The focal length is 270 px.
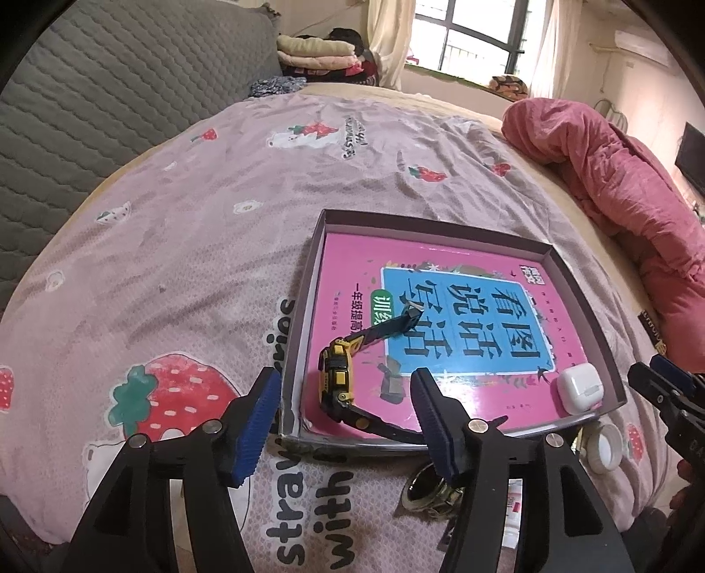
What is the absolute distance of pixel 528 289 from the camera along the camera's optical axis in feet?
0.86

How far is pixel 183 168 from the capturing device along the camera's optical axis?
1.192 feet

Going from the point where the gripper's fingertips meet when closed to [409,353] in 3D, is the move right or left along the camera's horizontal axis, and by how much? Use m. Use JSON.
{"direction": "right", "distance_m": 0.047}

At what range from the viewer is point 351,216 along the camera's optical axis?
0.28m

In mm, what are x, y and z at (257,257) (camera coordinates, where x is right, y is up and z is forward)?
(-87, 44, 252)

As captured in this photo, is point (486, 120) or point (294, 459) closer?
point (294, 459)

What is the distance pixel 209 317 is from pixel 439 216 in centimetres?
30.6

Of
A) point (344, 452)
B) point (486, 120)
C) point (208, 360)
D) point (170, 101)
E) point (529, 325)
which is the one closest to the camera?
point (344, 452)

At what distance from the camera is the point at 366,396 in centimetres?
17.7

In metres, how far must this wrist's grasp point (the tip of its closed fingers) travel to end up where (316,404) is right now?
0.05

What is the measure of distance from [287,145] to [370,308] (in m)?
0.40

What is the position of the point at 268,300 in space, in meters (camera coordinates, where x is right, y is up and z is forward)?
(-0.068, 0.001, 0.224)

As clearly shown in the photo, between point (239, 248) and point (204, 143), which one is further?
point (204, 143)

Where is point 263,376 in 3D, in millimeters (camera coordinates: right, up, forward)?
(-35, -31, 105)

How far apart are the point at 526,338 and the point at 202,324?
290mm

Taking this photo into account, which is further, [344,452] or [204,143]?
[204,143]

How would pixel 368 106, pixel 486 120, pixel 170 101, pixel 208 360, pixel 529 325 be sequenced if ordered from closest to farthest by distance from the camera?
pixel 208 360 → pixel 529 325 → pixel 170 101 → pixel 368 106 → pixel 486 120

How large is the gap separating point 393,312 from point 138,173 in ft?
1.68

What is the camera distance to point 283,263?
253mm

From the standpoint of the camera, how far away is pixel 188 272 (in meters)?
0.23

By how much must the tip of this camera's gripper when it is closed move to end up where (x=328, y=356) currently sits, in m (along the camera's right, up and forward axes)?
(-0.011, 0.005, 0.020)

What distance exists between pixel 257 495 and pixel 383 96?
4.761ft

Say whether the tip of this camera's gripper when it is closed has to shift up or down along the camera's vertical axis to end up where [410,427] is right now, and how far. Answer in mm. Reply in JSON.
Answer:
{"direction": "down", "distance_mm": 49}

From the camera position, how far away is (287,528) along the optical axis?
116 mm

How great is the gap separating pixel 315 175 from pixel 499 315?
1.038 ft

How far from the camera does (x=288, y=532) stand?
0.374 feet

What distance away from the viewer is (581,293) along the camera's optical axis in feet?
0.75
